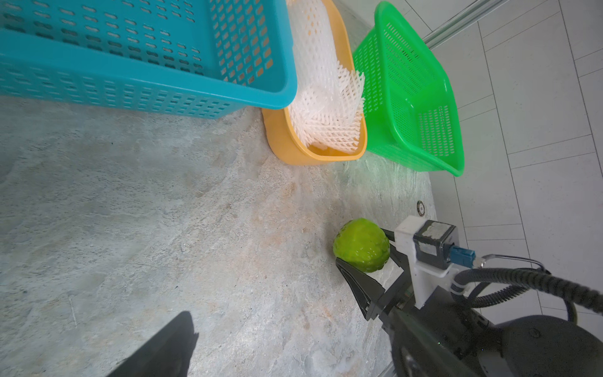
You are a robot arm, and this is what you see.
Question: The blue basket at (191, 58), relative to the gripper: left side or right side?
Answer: left

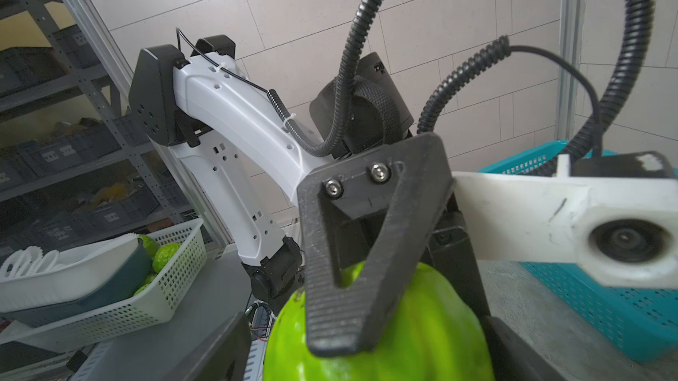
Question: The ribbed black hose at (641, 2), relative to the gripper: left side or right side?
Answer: right

